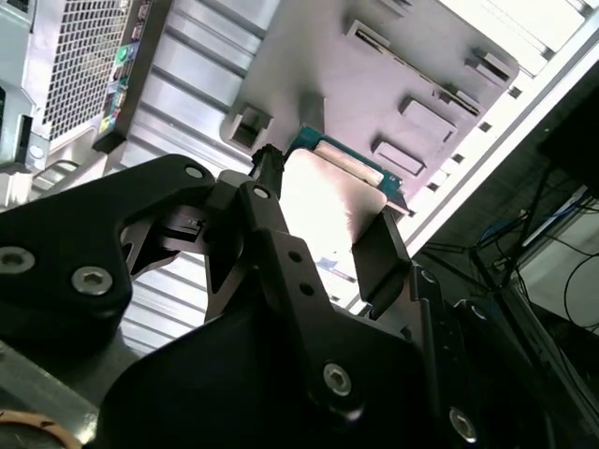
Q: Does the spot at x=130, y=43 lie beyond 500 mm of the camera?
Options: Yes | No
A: No
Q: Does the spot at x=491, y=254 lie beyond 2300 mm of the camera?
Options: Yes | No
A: No
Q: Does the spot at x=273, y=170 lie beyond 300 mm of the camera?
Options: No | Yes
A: No
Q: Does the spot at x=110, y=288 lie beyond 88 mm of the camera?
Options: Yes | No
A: No
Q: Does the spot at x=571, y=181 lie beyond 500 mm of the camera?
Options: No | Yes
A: Yes
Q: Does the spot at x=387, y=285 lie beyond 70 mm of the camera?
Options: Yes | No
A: Yes
